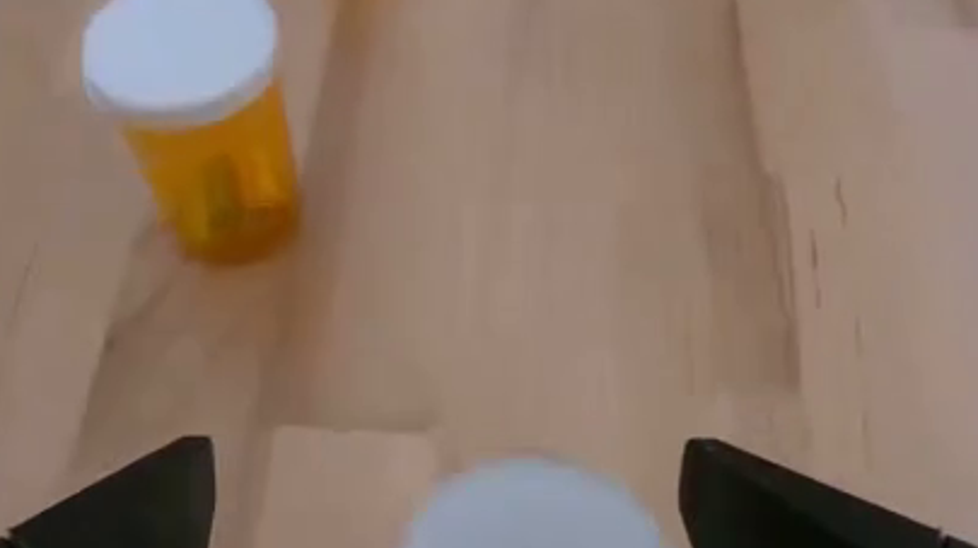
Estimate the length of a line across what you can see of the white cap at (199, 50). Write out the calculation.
True size ≈ 4.1 cm
Endpoints: (83, 50), (274, 50)
Size in pixels = 274 - 83 = 191 px
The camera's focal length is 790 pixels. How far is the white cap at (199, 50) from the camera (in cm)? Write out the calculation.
Depth = focal length · true size / size in pixels = 790 · 4.1 / 191 = 17.0 cm
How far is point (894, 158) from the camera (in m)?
0.232
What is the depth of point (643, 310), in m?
0.210
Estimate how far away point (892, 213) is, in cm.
22.3
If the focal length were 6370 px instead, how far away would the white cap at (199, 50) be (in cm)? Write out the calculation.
Depth = focal length · true size / size in pixels = 6370 · 4.1 / 191 = 136.7 cm
